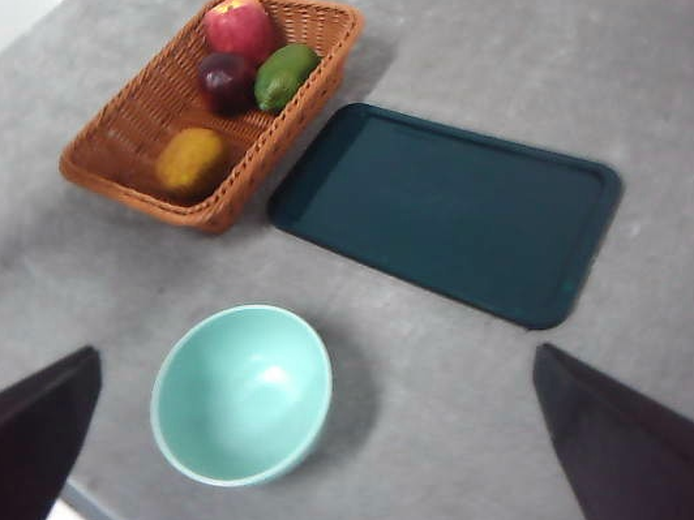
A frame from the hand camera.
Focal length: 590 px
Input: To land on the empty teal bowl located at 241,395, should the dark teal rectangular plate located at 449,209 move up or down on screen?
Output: Down
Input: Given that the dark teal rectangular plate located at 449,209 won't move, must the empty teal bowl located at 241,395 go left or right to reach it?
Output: Right
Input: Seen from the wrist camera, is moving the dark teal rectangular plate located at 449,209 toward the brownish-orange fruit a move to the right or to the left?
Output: Left
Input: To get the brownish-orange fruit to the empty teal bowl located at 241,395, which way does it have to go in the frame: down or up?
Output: Down
